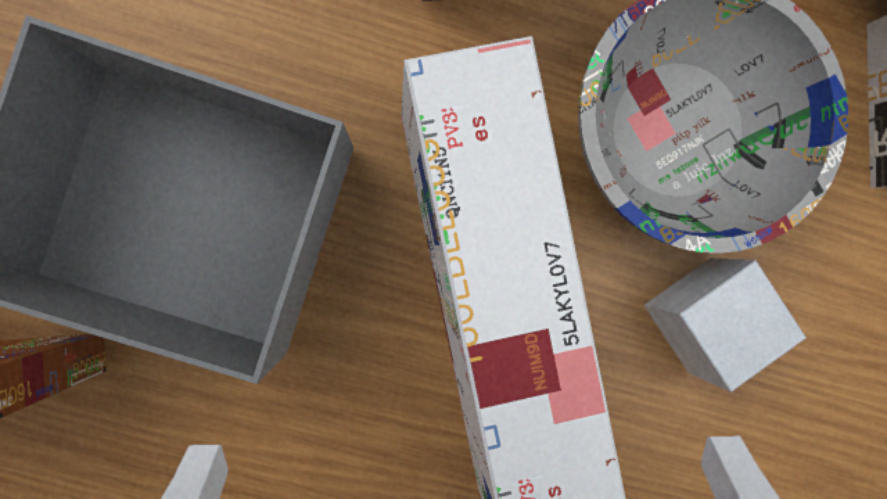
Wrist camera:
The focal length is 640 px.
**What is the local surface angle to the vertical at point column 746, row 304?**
roughly 90 deg

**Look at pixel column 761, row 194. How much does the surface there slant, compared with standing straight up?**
roughly 32 deg

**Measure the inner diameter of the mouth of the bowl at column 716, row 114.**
roughly 0.07 meters

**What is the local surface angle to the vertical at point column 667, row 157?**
roughly 90 deg

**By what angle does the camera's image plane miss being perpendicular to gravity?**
roughly 4 deg

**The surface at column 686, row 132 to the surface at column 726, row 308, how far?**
roughly 0.06 meters

